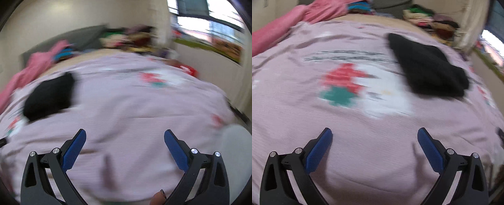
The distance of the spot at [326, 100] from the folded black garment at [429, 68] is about 18.1 cm.
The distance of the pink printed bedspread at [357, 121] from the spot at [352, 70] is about 11.1 cm.
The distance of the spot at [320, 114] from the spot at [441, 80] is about 20.5 cm.
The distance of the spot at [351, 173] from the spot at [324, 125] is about 6.5 cm.
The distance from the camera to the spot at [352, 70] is 19.4 cm.
